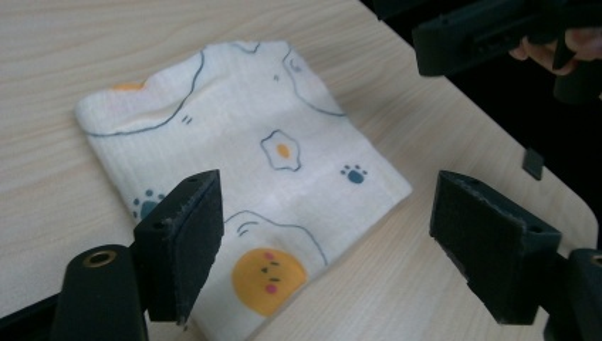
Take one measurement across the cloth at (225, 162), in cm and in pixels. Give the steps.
Actual size: about 13.8 cm
Edge pixels: (152, 76), (319, 274)
Size in pixels = sqrt((319 - 152)^2 + (274 - 76)^2) = 259 px
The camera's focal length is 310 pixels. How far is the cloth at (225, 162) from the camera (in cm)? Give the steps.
Distance = focal length * actual size / size in pixels = 310 * 13.8 / 259 = 16.5 cm
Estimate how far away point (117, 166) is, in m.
0.144
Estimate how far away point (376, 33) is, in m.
0.352
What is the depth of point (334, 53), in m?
0.294
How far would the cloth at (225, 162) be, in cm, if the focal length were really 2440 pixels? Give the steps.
Distance = focal length * actual size / size in pixels = 2440 * 13.8 / 259 = 130.0 cm
